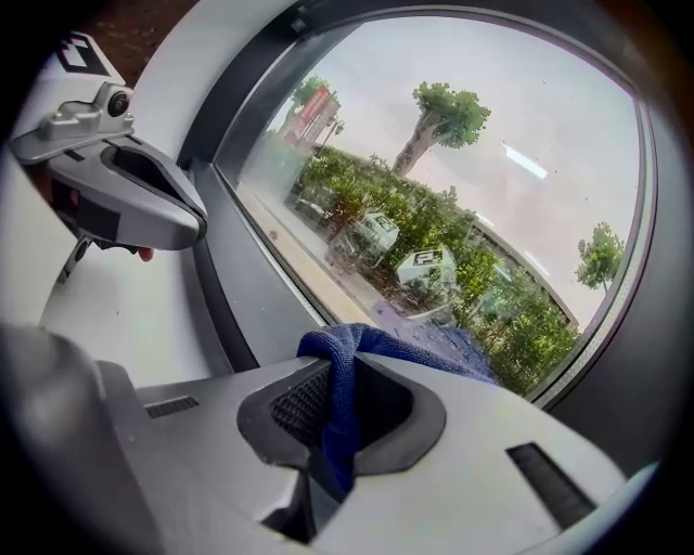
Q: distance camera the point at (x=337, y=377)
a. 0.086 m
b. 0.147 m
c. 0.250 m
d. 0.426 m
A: a.
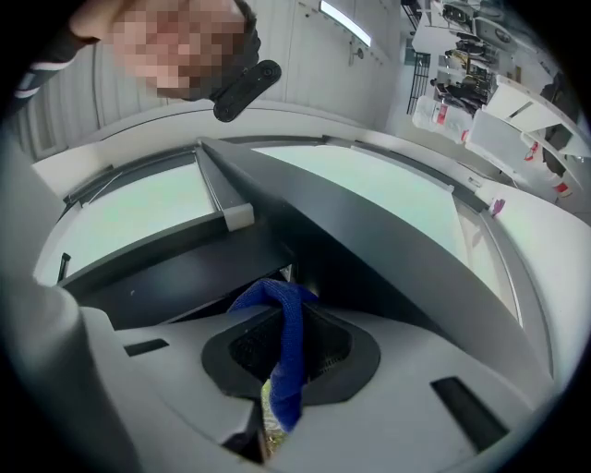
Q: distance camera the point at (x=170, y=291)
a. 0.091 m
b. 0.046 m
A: a.
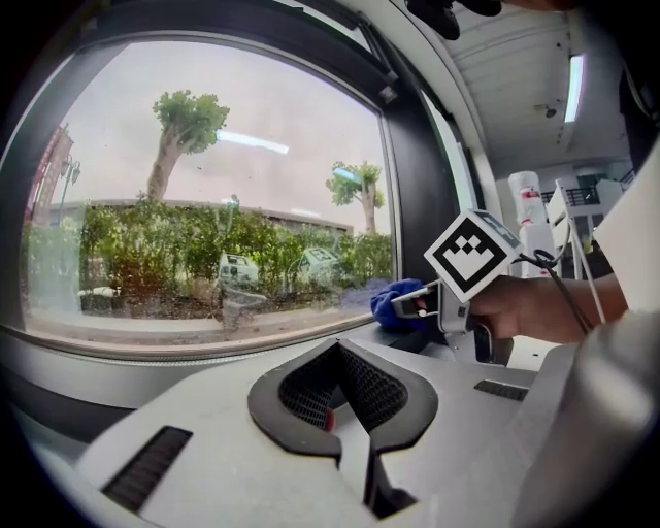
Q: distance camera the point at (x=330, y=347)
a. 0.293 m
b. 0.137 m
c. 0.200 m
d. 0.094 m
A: d.
